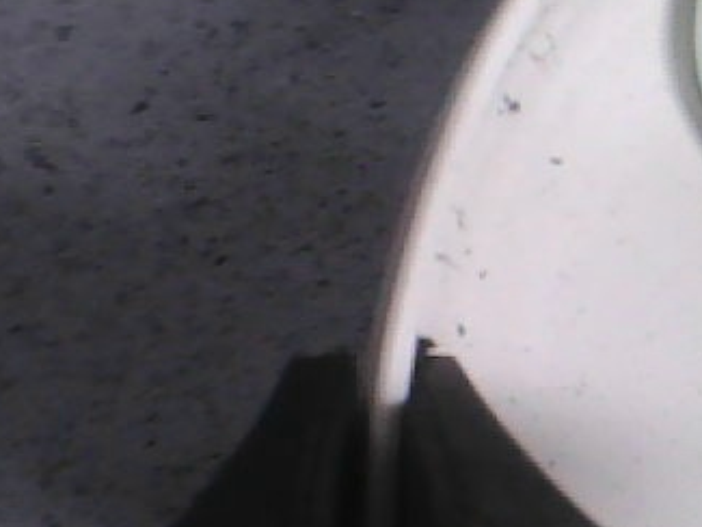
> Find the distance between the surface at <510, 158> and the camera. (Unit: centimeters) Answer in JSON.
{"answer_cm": 14.5}
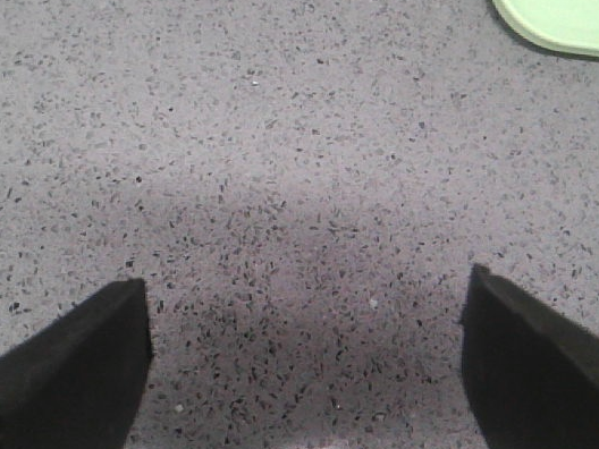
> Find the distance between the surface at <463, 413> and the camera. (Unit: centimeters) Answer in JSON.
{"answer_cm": 21.5}
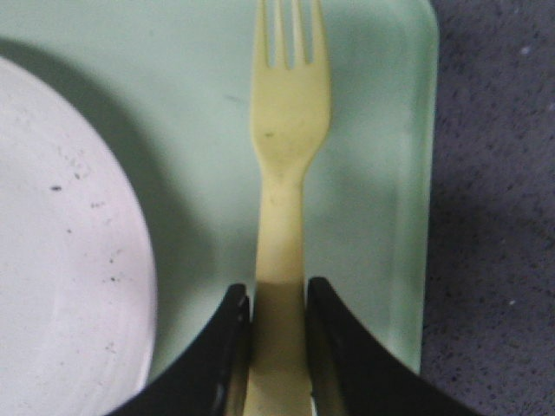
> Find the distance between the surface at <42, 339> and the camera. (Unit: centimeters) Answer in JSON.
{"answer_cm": 17.0}
